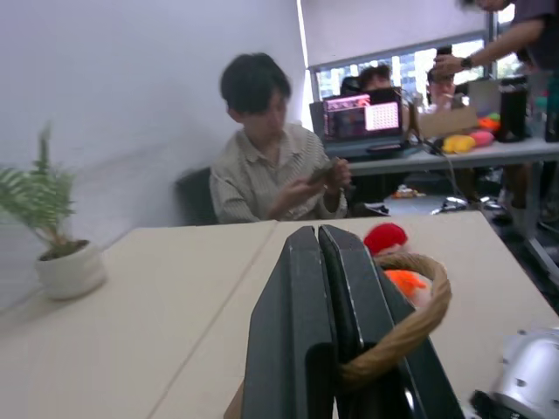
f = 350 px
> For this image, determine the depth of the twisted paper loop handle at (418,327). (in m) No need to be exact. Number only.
0.06
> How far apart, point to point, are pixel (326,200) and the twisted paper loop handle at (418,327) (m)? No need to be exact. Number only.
1.00
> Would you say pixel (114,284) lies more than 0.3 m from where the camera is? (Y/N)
Y
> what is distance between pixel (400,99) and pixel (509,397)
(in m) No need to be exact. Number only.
1.29
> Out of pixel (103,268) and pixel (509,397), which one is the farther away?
pixel (103,268)
